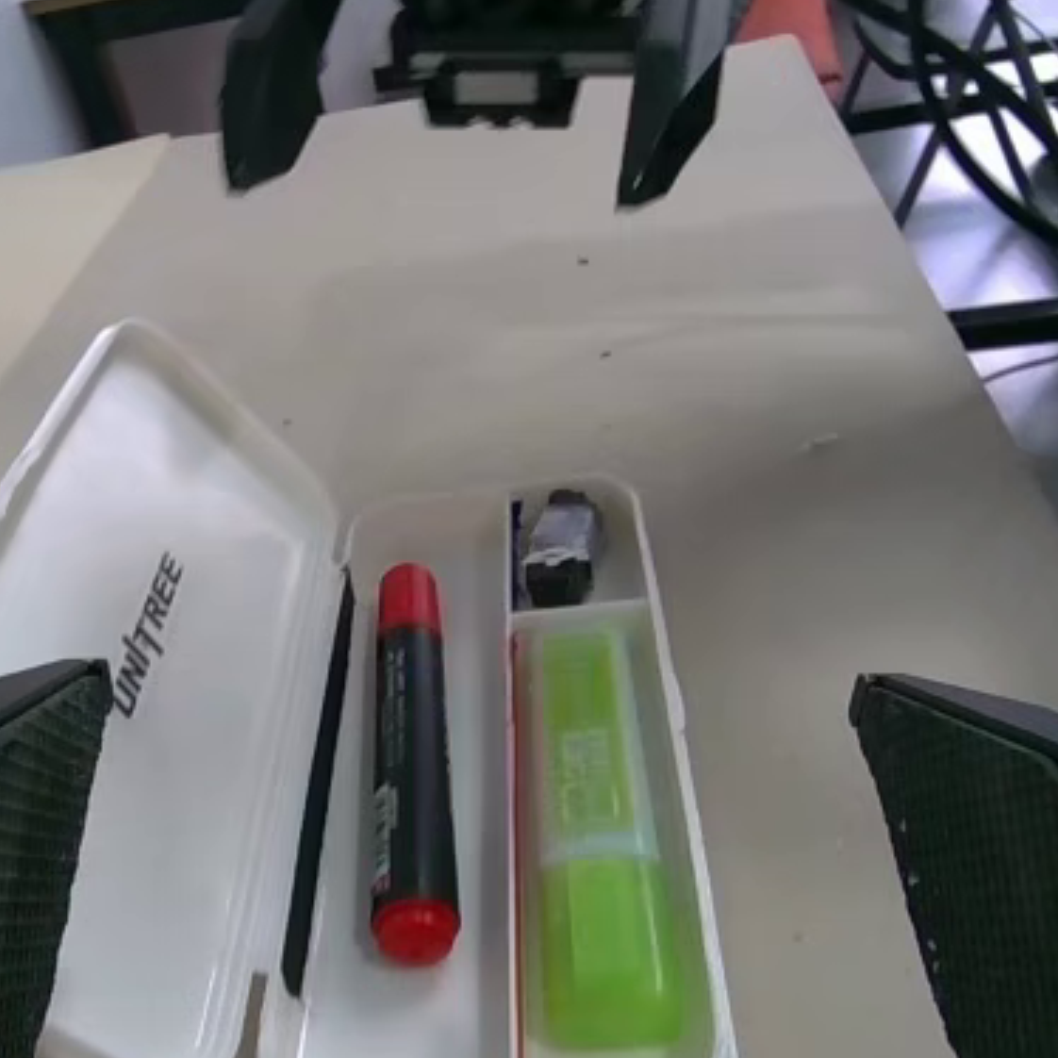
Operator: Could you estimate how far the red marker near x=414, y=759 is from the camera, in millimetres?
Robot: 245 mm
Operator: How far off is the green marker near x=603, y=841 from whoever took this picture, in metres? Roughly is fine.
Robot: 0.22 m
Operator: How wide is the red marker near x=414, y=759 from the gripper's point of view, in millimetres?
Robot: 16 mm
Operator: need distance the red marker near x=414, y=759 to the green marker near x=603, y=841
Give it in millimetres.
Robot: 46 mm
